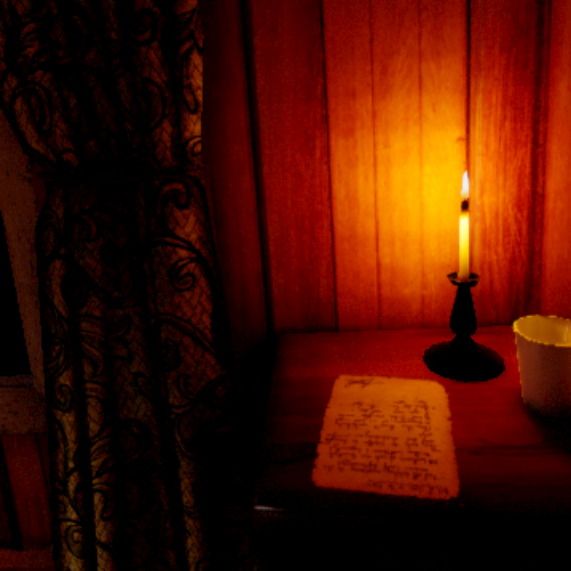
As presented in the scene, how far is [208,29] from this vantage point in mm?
1002

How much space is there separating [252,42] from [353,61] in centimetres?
21

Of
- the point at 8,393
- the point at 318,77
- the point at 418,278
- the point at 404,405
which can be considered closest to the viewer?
the point at 404,405

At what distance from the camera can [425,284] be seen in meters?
1.18

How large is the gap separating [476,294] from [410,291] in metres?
0.15

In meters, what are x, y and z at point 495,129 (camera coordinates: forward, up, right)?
(1.05, 0.33, 0.45)

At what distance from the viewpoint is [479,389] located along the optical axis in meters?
0.96

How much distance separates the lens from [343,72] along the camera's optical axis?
1019 millimetres

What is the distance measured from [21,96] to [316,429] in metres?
0.81

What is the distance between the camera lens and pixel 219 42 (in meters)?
1.01

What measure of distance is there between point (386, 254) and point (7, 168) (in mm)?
867

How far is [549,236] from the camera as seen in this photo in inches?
44.3

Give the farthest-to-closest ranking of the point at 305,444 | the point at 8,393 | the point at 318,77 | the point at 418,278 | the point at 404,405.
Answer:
1. the point at 8,393
2. the point at 418,278
3. the point at 318,77
4. the point at 404,405
5. the point at 305,444

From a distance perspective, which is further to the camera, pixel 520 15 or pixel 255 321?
pixel 255 321

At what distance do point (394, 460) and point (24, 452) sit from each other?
3.41ft

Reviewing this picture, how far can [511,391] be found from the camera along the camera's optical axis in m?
0.95

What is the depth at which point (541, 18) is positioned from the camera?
0.96 meters

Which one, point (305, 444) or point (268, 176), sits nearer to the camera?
point (305, 444)

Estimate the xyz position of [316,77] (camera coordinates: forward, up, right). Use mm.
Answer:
(1025, 442, 66)

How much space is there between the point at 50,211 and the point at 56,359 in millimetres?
322

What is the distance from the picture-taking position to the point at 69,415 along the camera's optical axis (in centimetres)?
117

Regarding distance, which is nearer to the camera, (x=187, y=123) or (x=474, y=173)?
(x=187, y=123)

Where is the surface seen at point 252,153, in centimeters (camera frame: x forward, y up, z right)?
(109, 29, -7)
